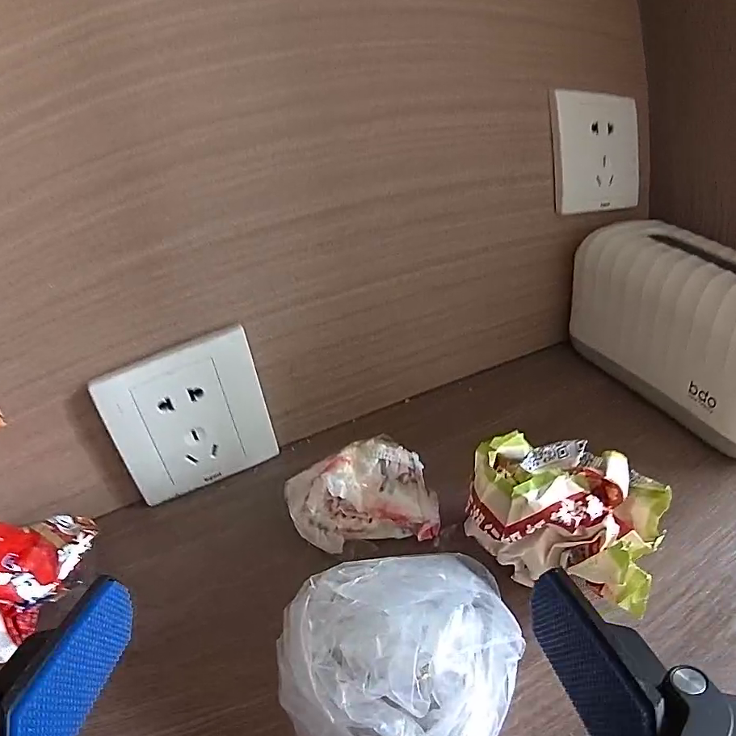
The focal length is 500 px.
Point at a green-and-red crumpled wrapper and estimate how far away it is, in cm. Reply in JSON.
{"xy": [566, 510], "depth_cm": 15.8}
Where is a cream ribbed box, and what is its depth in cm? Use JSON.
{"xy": [695, 333], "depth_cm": 21.3}
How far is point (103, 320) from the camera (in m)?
0.22
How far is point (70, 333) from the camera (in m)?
0.22
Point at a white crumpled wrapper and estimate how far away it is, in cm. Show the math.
Location: (365, 490)
Opposite edges: (287, 507), (426, 484)
Apparent size = sqrt((426 - 287)^2 + (507 - 484)^2) = 141 px
Real size ≈ 6.3 cm
Depth = focal length * real size / apparent size = 500 * 6.3 / 141 = 22.3 cm
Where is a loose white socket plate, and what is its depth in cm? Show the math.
Location: (182, 414)
Opposite edges: (115, 446), (261, 390)
Apparent size = sqrt((261 - 115)^2 + (446 - 390)^2) = 156 px
Real size ≈ 8.5 cm
Depth = focal length * real size / apparent size = 500 * 8.5 / 156 = 27.2 cm
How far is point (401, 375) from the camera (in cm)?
30.4
